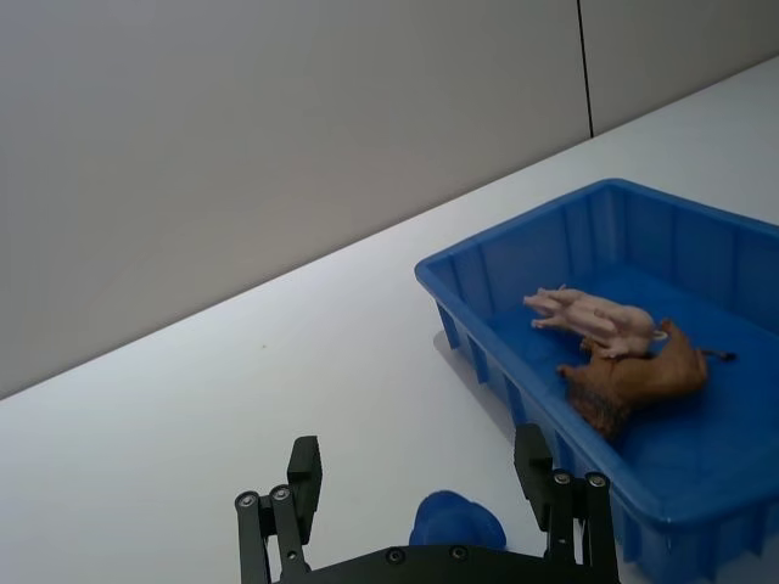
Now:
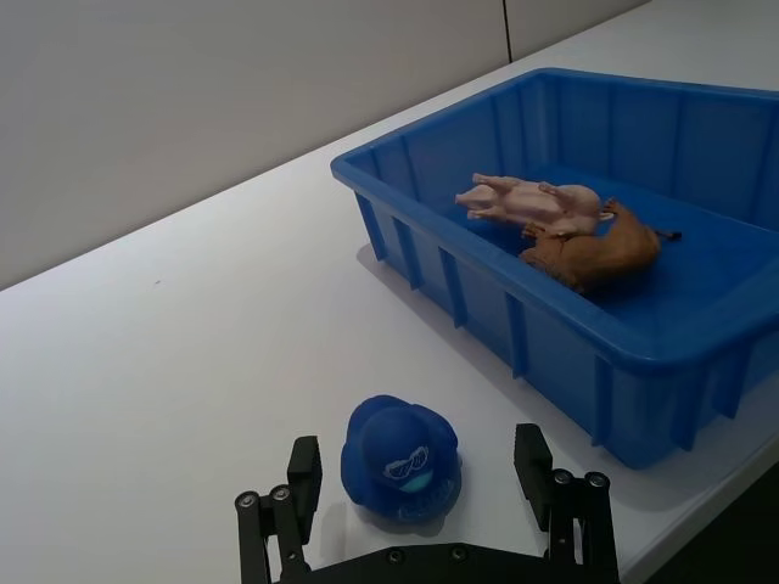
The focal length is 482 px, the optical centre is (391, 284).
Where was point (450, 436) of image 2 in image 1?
[500, 536]
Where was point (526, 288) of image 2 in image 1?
[566, 428]
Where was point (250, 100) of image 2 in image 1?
[347, 180]
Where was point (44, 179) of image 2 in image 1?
[179, 248]
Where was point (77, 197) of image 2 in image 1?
[202, 262]
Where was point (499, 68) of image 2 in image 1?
[580, 143]
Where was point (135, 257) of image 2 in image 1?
[246, 319]
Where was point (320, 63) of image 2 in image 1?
[410, 146]
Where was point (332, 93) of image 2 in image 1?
[420, 170]
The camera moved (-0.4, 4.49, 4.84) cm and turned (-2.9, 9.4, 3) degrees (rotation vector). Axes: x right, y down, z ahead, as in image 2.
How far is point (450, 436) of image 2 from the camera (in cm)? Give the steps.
Same point in image 1: (500, 536)
Lens distortion: small
Corrected for the turn = (500, 536) rotated by (2.9, -9.4, -3) degrees = (429, 496)
Shift in y = 496 - 436 = 60 px
Pixels from centre = 496 - 284 = 212 px
Depth = (focal length × move down - pixels from centre × move ahead) / shift = (482 × 4.49 - 212 × 4.84) / 60 = (2164.18 - 1026.08) / 60 = 1138.1 / 60 = 19.0 cm
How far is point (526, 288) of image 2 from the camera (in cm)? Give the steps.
Same point in image 1: (566, 428)
Lens distortion: small
Corrected for the turn = (566, 428) rotated by (2.9, -9.4, -3) degrees = (485, 389)
Shift in y = 389 - 288 = 101 px
Pixels from centre = 389 - 284 = 105 px
Depth = (focal length × move down - pixels from centre × move ahead) / shift = (482 × 4.49 - 105 × 4.84) / 101 = (2164.18 - 508.2) / 101 = 1655.98 / 101 = 16.4 cm
